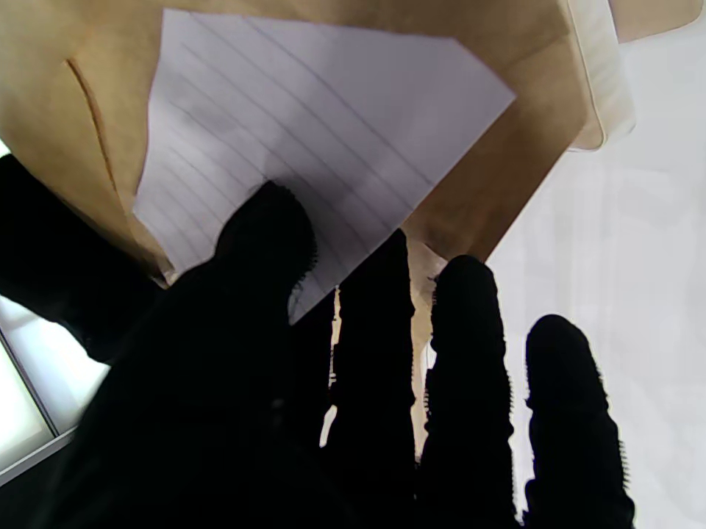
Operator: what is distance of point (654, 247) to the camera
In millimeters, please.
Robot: approx. 374 mm
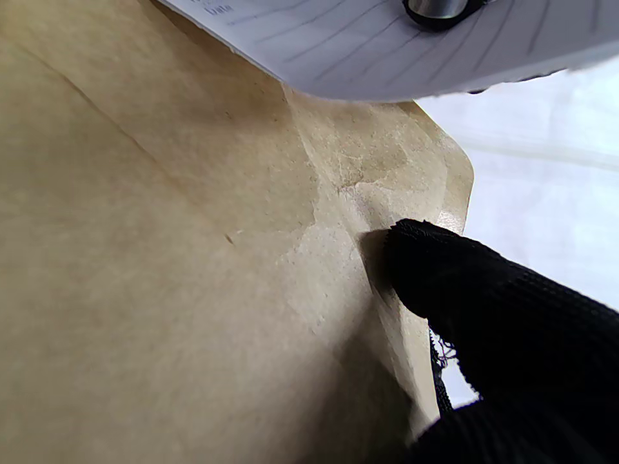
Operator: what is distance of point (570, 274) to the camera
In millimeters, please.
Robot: approx. 544 mm
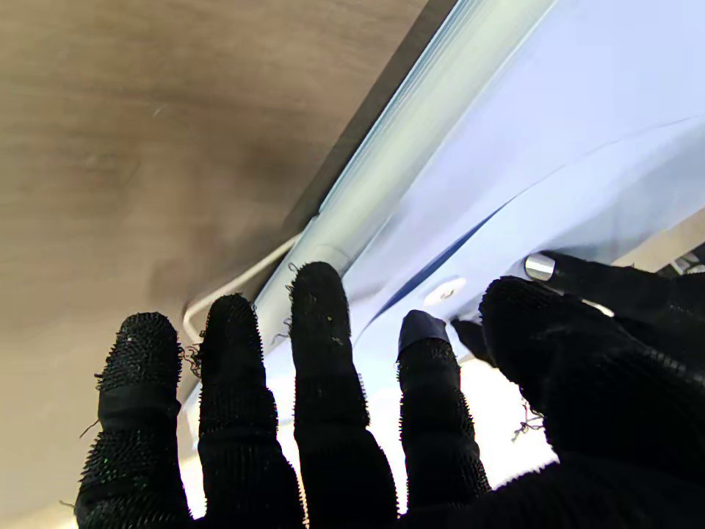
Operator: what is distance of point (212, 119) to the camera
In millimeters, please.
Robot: approx. 99 mm
